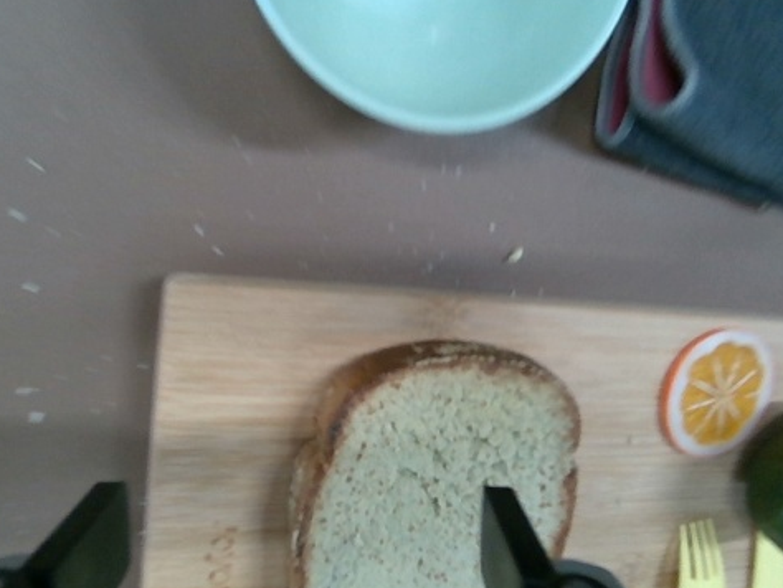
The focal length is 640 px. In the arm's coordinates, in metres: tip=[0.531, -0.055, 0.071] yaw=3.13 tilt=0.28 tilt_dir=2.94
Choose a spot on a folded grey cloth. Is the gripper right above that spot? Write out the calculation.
Folded grey cloth: at (745, 37)
Spot straight below the gripper: (271, 415)
Offset right in the image ≈ 0.186 m
Offset up in the image ≈ 0.133 m
Image right, in the arm's axes = (cos(yaw), sin(yaw)) = (cos(3.13), sin(3.13)) = (-1.000, 0.012)
Image up, in the arm's axes = (-sin(yaw), cos(yaw)) = (-0.012, -1.000)
Move = offset right · image right + offset up · image up = 0.186 · (-1.000, 0.012) + 0.133 · (-0.012, -1.000) = (-0.188, -0.131) m
Goal = tip + move = (0.531, -0.055) + (-0.188, -0.131) = (0.343, -0.186) m
Length of the move = √((-0.188)² + (-0.131)²) = 0.229 m
Lined up (within 0.02 m)? 0.229 ≥ 0.02, so no
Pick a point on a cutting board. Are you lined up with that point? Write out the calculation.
Cutting board: at (217, 418)
Spot straight below the gripper: (271, 415)
Offset right in the image ≈ -0.018 m
Offset up in the image ≈ 0.002 m
Image right, in the arm's axes = (cos(yaw), sin(yaw)) = (cos(3.13), sin(3.13)) = (-1.000, 0.012)
Image up, in the arm's axes = (-sin(yaw), cos(yaw)) = (-0.012, -1.000)
Move = offset right · image right + offset up · image up = -0.018 · (-1.000, 0.012) + 0.002 · (-0.012, -1.000) = (0.018, -0.002) m
Goal = tip + move = (0.531, -0.055) + (0.018, -0.002) = (0.549, -0.057) m
Length of the move = √(0.018² + (-0.002)²) = 0.018 m
Lined up (within 0.02 m)? 0.018 < 0.02, so yes
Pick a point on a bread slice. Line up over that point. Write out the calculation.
Bread slice: at (440, 501)
Spot straight below the gripper: (271, 415)
Offset right in the image ≈ 0.058 m
Offset up in the image ≈ -0.035 m
Image right, in the arm's axes = (cos(yaw), sin(yaw)) = (cos(3.13), sin(3.13)) = (-1.000, 0.012)
Image up, in the arm's axes = (-sin(yaw), cos(yaw)) = (-0.012, -1.000)
Move = offset right · image right + offset up · image up = 0.058 · (-1.000, 0.012) + (-0.035) · (-0.012, -1.000) = (-0.058, 0.036) m
Goal = tip + move = (0.531, -0.055) + (-0.058, 0.036) = (0.473, -0.019) m
Length of the move = √((-0.058)² + 0.036²) = 0.068 m
Lined up before moving (within 0.02 m)? 0.068 ≥ 0.02, so no
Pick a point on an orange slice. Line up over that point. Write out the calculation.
Orange slice: at (716, 390)
Spot straight below the gripper: (271, 415)
Offset right in the image ≈ 0.191 m
Offset up in the image ≈ -0.012 m (measured in the arm's xy plane; from this camera angle, the point appears above the landing spot)
Image right, in the arm's axes = (cos(yaw), sin(yaw)) = (cos(3.13), sin(3.13)) = (-1.000, 0.012)
Image up, in the arm's axes = (-sin(yaw), cos(yaw)) = (-0.012, -1.000)
Move = offset right · image right + offset up · image up = 0.191 · (-1.000, 0.012) + (-0.012) · (-0.012, -1.000) = (-0.191, 0.014) m
Goal = tip + move = (0.531, -0.055) + (-0.191, 0.014) = (0.340, -0.041) m
Length of the move = √((-0.191)² + 0.014²) = 0.192 m
Lined up before moving (within 0.02 m)? 0.192 ≥ 0.02, so no
